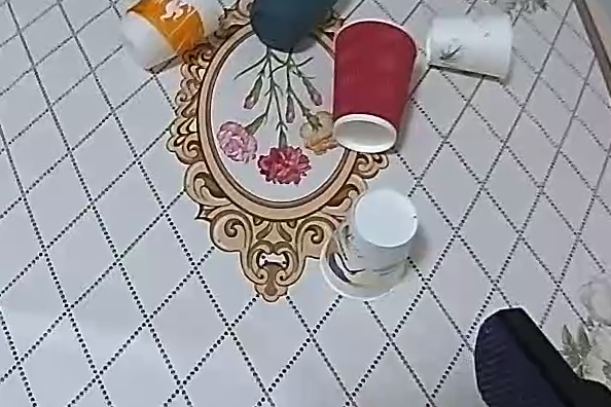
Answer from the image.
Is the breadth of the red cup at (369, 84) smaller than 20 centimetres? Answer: yes
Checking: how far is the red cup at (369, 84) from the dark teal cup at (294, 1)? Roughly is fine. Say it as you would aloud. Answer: fourteen centimetres
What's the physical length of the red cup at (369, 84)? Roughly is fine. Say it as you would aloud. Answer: thirteen centimetres
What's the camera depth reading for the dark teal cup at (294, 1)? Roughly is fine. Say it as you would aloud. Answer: sixty-seven centimetres
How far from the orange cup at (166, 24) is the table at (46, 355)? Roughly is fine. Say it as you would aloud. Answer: thirty-five centimetres
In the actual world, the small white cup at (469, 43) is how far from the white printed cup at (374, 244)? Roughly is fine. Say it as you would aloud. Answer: thirty centimetres
